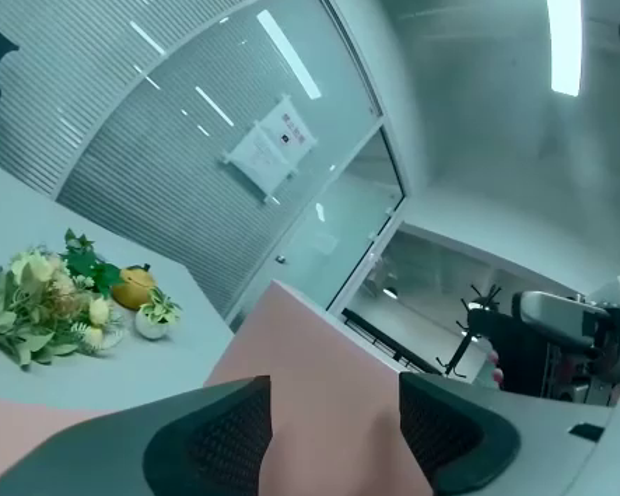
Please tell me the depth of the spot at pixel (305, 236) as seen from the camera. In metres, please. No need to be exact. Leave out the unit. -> 2.4
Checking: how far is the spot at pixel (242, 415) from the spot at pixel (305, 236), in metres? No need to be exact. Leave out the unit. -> 2.3
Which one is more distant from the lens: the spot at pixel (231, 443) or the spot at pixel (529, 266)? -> spot at pixel (529, 266)
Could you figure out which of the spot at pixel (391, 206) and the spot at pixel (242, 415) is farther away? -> spot at pixel (391, 206)
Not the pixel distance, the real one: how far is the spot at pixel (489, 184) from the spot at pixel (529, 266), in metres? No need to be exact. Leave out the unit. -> 1.1
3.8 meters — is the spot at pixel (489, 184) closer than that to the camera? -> Yes.
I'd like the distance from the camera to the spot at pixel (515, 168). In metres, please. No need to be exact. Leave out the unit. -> 1.6
